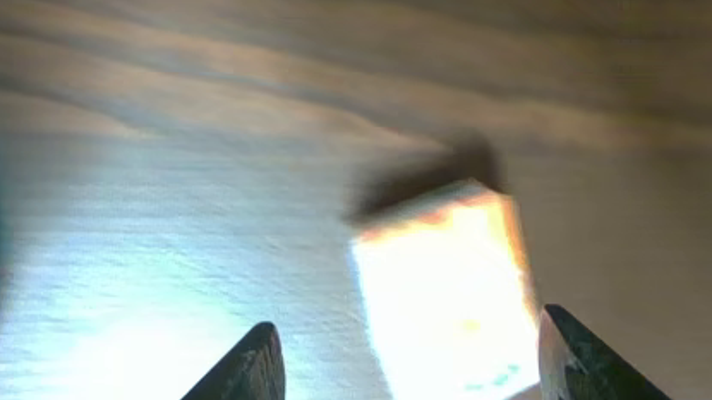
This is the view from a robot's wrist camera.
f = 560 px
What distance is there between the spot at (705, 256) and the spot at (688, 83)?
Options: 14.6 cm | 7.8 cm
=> 7.8 cm
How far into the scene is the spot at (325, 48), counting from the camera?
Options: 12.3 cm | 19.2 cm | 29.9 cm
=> 19.2 cm
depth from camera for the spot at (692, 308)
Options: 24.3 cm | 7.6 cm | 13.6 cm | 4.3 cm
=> 24.3 cm
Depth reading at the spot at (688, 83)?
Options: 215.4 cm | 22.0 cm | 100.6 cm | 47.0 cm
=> 22.0 cm
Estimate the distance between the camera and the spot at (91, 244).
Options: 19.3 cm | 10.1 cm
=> 19.3 cm
